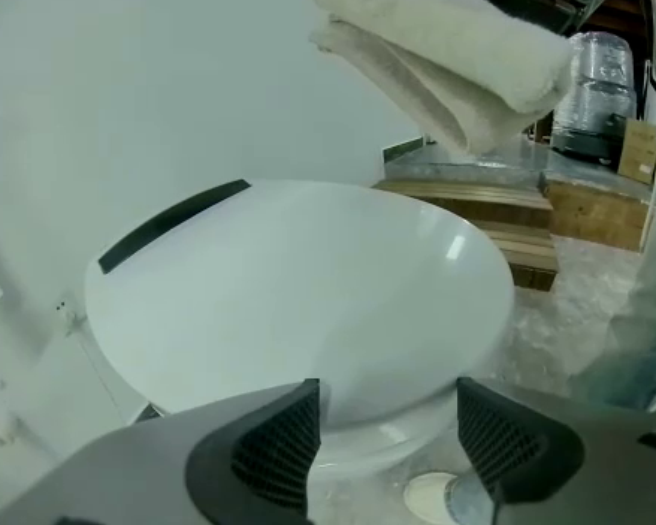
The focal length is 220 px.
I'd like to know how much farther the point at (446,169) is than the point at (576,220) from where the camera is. 19.4 inches
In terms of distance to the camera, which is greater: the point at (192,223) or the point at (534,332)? The point at (534,332)
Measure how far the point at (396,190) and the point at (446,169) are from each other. 14.0 inches
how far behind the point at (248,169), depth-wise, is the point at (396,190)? 16.8 inches
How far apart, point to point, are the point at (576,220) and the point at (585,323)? 25.6 inches
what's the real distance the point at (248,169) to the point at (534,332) 41.8 inches
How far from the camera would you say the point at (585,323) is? 16.0 inches
